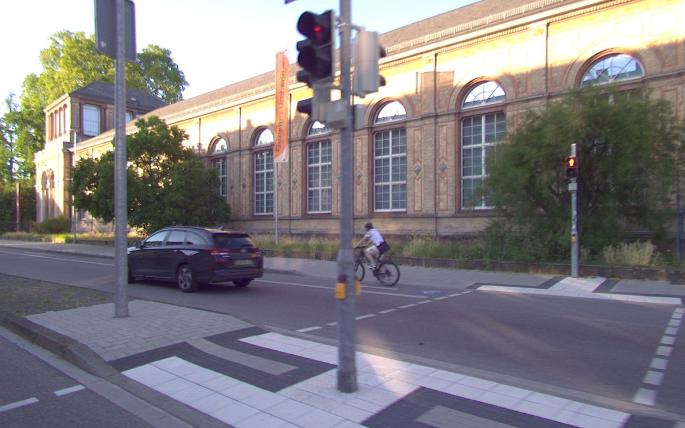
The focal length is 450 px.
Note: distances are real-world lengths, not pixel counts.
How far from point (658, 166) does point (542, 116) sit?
11.2 ft

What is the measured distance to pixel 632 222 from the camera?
1470 cm

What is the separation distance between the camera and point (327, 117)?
12.9 ft

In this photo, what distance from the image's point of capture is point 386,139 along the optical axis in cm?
2358

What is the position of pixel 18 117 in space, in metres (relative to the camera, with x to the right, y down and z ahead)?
(-48.58, -14.12, 64.98)

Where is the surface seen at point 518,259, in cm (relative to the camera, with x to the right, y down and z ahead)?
(518, 129, 1337)

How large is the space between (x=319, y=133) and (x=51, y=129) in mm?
47431

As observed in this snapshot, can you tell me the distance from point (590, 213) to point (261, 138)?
21144 millimetres

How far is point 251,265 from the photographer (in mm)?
9031

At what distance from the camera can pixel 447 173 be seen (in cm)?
2105

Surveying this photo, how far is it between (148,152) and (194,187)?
4.44m

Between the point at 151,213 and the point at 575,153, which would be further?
the point at 151,213

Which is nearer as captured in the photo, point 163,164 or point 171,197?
point 171,197

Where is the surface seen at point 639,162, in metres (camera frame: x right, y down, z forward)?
(8.28, -1.40, 12.80)

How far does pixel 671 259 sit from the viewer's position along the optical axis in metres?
12.6

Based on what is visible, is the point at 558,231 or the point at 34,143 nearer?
the point at 558,231

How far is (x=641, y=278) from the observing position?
1156 cm

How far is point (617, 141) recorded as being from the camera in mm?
12226

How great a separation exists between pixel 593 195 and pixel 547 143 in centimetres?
297

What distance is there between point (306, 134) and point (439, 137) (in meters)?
9.03

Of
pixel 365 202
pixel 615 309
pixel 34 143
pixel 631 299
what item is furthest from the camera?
pixel 34 143

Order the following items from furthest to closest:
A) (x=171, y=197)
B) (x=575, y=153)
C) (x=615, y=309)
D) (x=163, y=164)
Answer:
(x=163, y=164), (x=171, y=197), (x=575, y=153), (x=615, y=309)

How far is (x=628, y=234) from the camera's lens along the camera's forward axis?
1311cm
